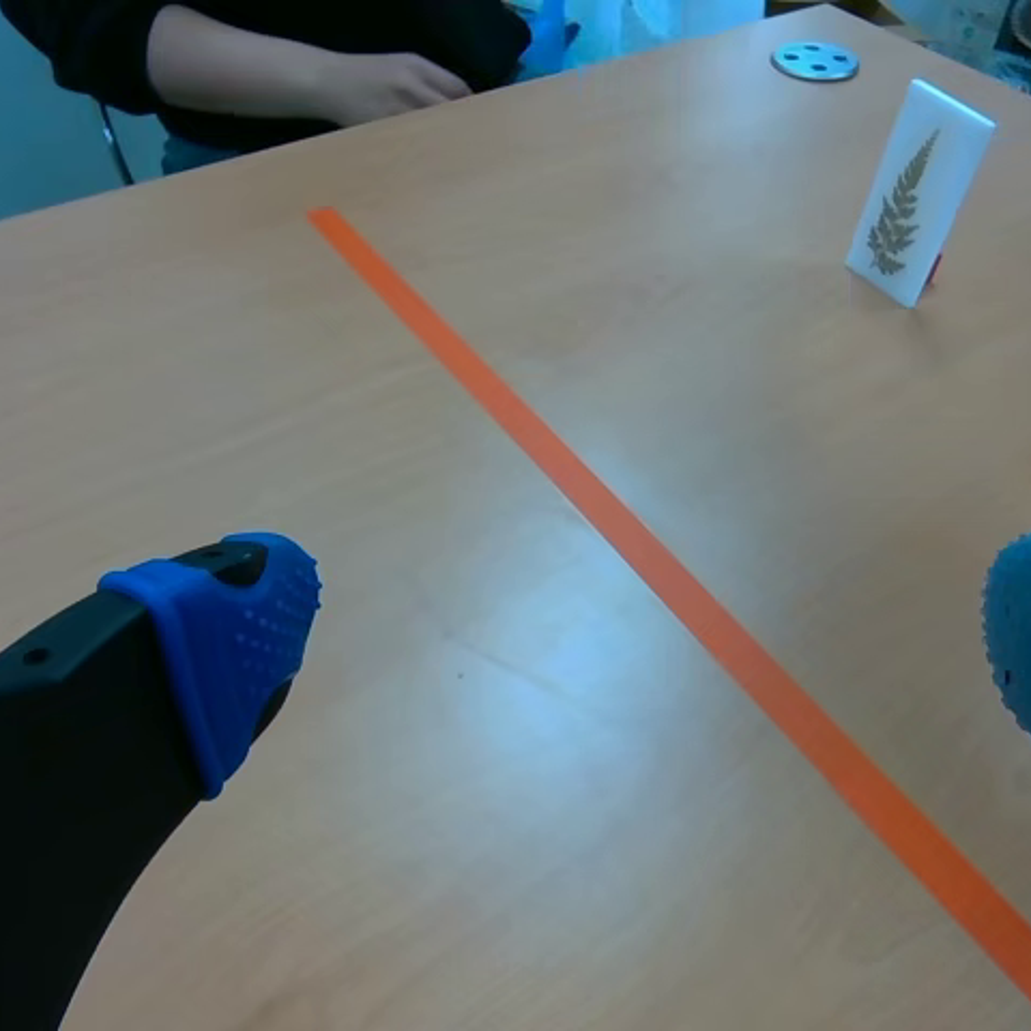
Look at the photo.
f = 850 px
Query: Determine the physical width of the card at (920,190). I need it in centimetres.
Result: About 5.4 cm
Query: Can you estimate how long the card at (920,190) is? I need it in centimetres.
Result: About 11.1 cm
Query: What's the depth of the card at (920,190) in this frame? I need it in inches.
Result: About 18.8 in
